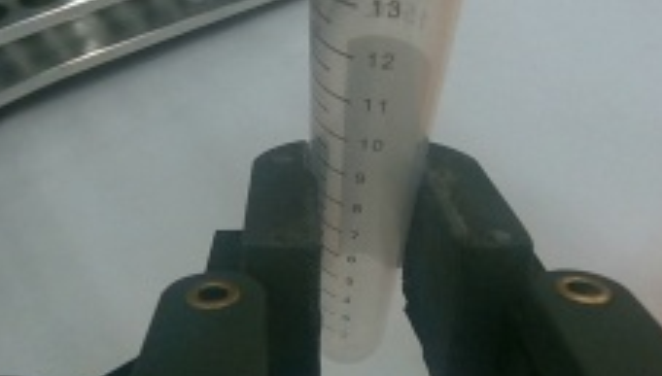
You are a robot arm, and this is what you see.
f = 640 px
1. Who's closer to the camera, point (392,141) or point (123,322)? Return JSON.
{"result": "point (392,141)"}
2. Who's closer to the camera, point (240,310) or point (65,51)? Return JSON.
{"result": "point (240,310)"}
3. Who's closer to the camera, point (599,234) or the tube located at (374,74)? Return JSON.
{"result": "tube located at (374,74)"}
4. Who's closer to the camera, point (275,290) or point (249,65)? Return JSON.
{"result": "point (275,290)"}
